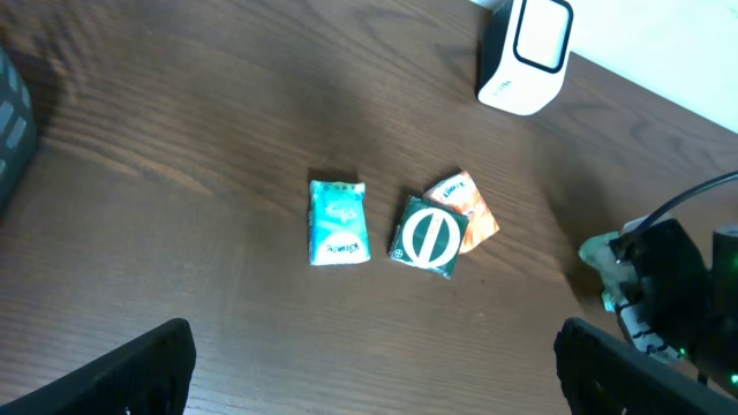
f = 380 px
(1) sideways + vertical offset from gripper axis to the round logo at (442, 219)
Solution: Right: 6.7 cm, then down: 9.6 cm.
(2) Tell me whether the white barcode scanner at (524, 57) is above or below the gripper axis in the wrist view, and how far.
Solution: Up: 4.1 cm.
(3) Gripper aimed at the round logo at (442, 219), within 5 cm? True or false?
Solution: False.
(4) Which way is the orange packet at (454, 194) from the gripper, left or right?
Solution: Right.
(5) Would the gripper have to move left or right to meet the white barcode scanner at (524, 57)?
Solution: Right.
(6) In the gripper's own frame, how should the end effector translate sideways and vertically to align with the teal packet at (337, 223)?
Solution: Left: 3.1 cm, then down: 8.5 cm.
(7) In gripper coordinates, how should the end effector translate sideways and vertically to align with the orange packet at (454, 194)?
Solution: Right: 8.5 cm, then down: 8.6 cm.
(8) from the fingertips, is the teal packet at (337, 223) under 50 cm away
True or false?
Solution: True.
